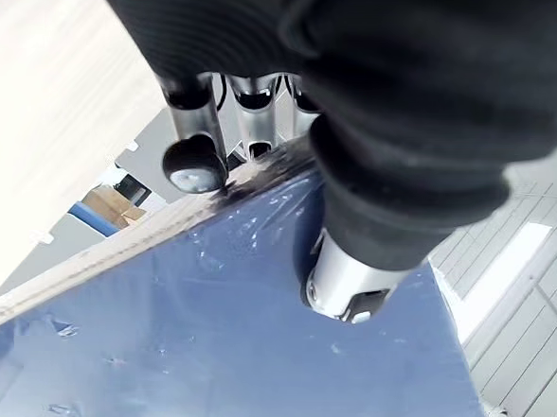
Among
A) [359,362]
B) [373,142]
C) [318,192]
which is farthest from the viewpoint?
[359,362]

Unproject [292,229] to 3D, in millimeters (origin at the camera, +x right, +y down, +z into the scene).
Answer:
(4, 6, 86)

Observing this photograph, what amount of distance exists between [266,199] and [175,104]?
0.131 ft

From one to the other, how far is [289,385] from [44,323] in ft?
0.297

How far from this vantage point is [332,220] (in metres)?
0.069

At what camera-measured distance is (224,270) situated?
9.0cm

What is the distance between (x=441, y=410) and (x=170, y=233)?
0.443 ft

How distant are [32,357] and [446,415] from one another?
0.170m

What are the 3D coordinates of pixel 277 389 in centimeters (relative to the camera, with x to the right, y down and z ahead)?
(-0.1, 7.3, 11.2)

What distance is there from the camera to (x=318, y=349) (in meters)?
0.103

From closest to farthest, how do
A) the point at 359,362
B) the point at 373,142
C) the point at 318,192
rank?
the point at 373,142 < the point at 318,192 < the point at 359,362

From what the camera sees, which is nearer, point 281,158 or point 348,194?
point 348,194

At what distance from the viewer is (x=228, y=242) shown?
8.7 cm

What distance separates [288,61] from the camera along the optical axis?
59 millimetres

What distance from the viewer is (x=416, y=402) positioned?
11.5cm

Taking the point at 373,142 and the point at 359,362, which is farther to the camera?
the point at 359,362

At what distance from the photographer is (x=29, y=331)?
0.103 meters

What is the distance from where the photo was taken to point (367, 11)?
41 millimetres

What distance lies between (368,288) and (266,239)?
0.032m

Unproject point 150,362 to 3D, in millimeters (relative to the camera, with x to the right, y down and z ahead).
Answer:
(-48, 58, 108)

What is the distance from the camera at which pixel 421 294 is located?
0.092 m

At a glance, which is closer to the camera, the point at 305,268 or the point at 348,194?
the point at 348,194

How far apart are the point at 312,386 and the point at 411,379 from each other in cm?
4.0
